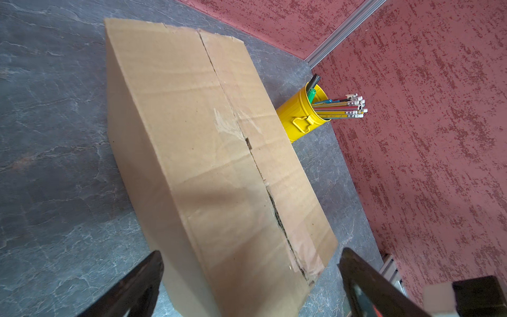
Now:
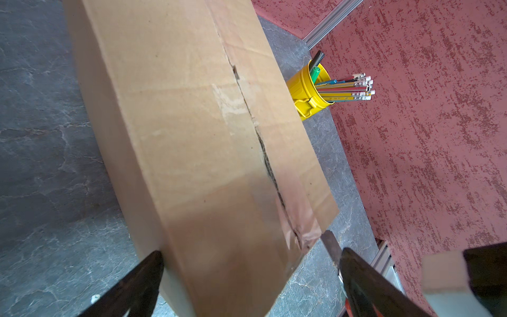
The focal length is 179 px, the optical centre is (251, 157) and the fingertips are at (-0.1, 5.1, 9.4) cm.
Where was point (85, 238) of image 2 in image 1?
[112, 236]
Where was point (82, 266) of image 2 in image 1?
[109, 260]
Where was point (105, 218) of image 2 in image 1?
[128, 220]
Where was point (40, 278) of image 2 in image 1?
[77, 267]
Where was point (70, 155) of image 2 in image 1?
[102, 167]
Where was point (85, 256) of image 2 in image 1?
[112, 251]
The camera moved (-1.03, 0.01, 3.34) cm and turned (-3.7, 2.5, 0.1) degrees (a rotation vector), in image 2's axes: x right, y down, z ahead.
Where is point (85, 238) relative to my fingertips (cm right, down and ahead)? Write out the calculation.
Match in image 1: (112, 236)
Lens distortion: small
Corrected for the turn = (112, 236) rotated by (3.7, -2.5, -0.1) degrees = (103, 225)
Disparity in x = 103 − 85 = 18 px
Pixels from centre = 103 − 251 = -148 px
Depth = (focal length × move right − pixels from centre × move ahead) ÷ disparity = (179 × (-1.03) − (-148) × 3.34) ÷ 18 = (-184.37 − (-494.32)) ÷ 18 = 309.95 ÷ 18 = 17.2 cm
Right of the camera ≈ -16.1 cm
Down from the camera ≈ 7.3 cm
From the fingertips = (right, down, depth) − fingertips = (-16.1, 7.3, 17.2) − (-0.1, 5.1, 9.4) = (-16.0, 2.2, 7.8) cm
Would the fingertips close on that exact spot? no
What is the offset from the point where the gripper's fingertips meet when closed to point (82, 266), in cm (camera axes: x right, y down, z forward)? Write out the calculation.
Match in image 1: (109, 260)
Lens distortion: small
Corrected for the turn = (109, 260) rotated by (3.7, -2.5, -0.1) degrees = (101, 249)
Disparity in x = 101 − 82 = 19 px
Pixels from centre = 101 − 251 = -150 px
Depth = (focal length × move right − pixels from centre × move ahead) ÷ disparity = (179 × (-1.03) − (-150) × 3.34) ÷ 19 = (-184.37 − (-501)) ÷ 19 = 316.63 ÷ 19 = 16.7 cm
Right of the camera ≈ -15.8 cm
Down from the camera ≈ 9.6 cm
From the fingertips = (right, down, depth) − fingertips = (-15.8, 9.6, 16.7) − (-0.1, 5.1, 9.4) = (-15.7, 4.5, 7.3) cm
Would the fingertips close on that exact spot? no
